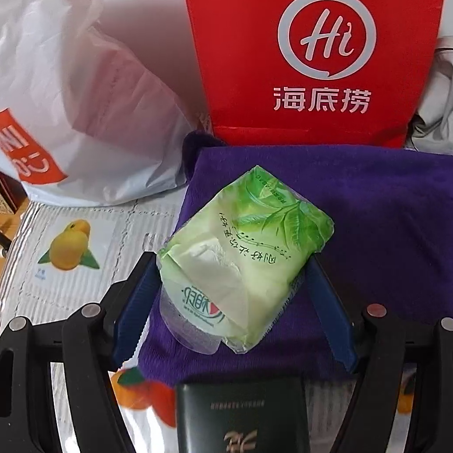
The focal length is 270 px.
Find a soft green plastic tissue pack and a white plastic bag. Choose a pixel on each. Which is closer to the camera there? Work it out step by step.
Soft green plastic tissue pack: at (231, 266), depth ≈ 10.4 cm
White plastic bag: at (90, 129), depth ≈ 18.0 cm
Compare the depths: 10.4 < 18.0
Answer: soft green plastic tissue pack
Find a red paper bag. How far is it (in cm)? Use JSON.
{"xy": [314, 5], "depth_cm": 16.6}
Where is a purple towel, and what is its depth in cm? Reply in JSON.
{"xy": [416, 240], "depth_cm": 22.5}
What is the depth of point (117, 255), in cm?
25.0
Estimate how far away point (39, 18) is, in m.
0.112
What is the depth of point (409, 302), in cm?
18.9
